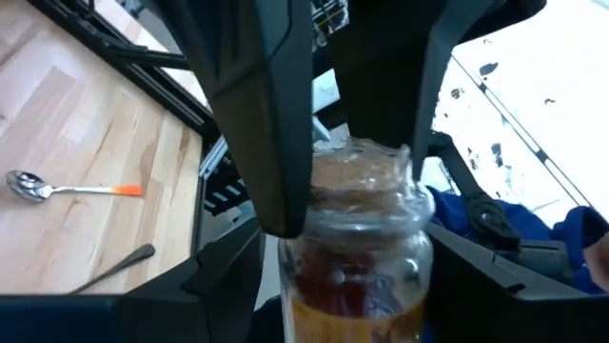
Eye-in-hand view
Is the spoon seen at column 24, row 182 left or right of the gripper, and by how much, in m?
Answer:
Left by 0.309 metres.
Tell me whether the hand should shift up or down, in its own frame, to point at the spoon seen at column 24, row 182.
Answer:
Down.
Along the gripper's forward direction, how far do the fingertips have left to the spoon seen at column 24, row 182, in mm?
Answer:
202 millimetres.
